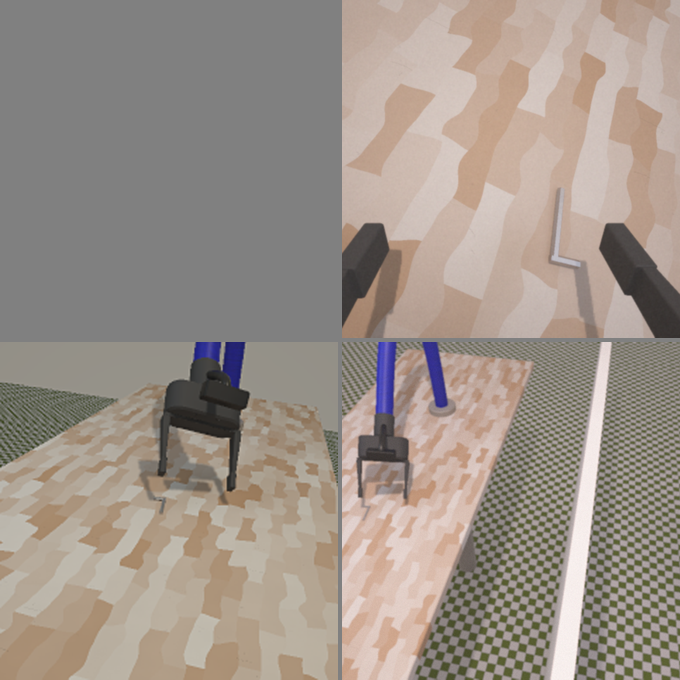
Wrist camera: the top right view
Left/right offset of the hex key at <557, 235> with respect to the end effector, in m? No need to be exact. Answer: Right 0.04 m.
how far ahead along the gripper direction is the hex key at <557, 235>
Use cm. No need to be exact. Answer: Approximately 3 cm.
